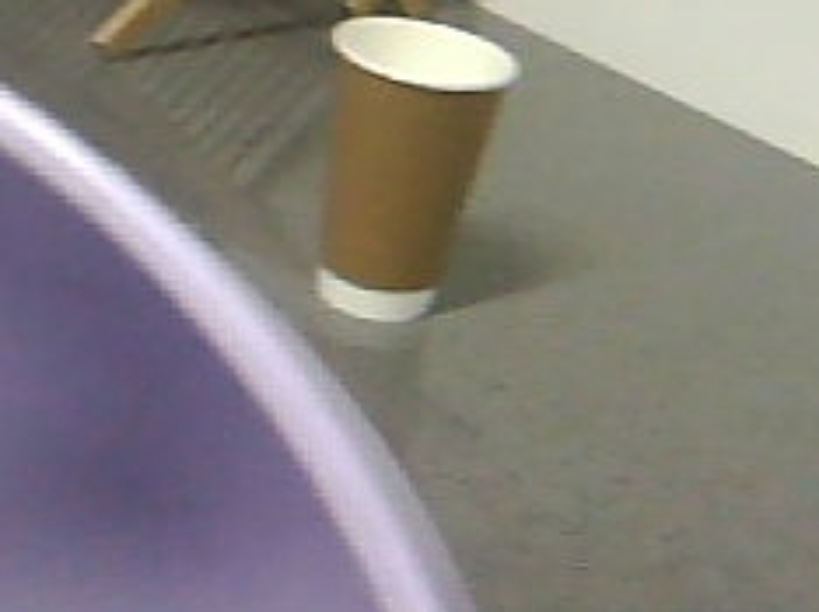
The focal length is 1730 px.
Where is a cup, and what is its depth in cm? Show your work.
Pixel: (418, 85)
Endpoints: (410, 318), (428, 22)
Size in pixels = √((428 − 410)² + (318 − 22)²) = 297 px
Physical size ≈ 14.8 cm
Depth = focal length × physical size / size in pixels = 1730 × 14.8 / 297 = 86.2 cm
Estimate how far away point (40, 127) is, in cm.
10.2
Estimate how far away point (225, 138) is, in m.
1.02
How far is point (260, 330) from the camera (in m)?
0.10
